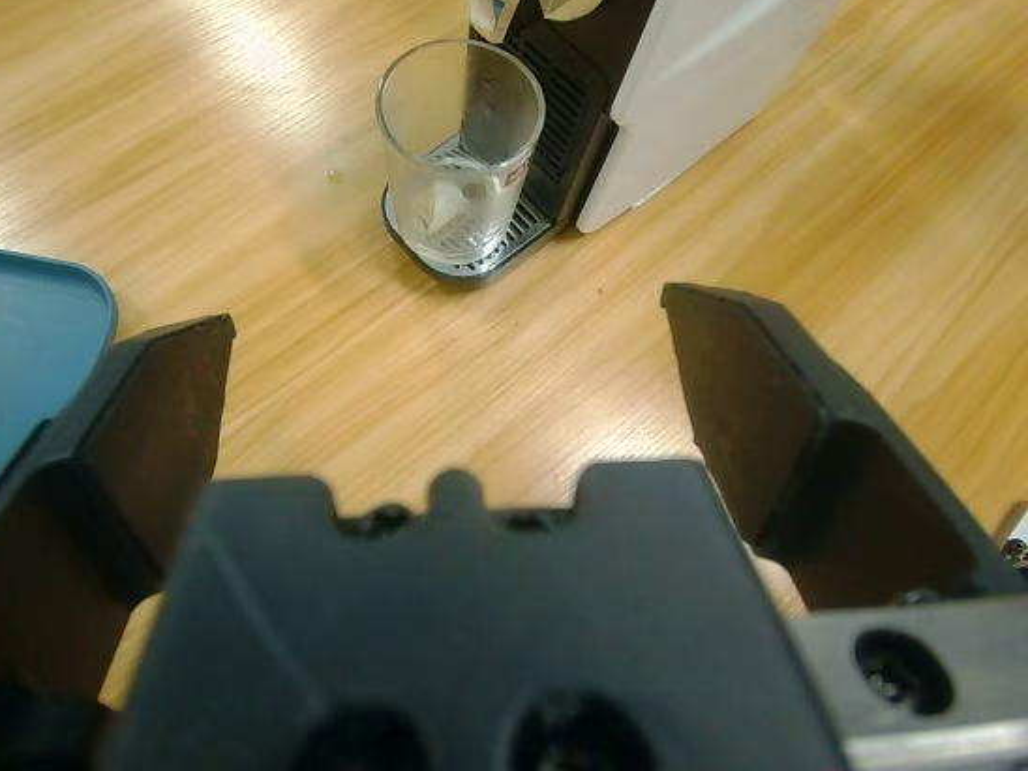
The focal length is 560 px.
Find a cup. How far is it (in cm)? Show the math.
Position in the image: (458, 100)
Endpoints: (461, 40), (461, 263)
Size in pixels = 263 - 40 = 223 px
Actual size ≈ 10.5 cm
Distance = focal length · actual size / size in pixels = 560 · 10.5 / 223 = 26.4 cm
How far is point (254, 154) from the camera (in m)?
0.353
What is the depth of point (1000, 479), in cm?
30.5
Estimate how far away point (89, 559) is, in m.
0.078
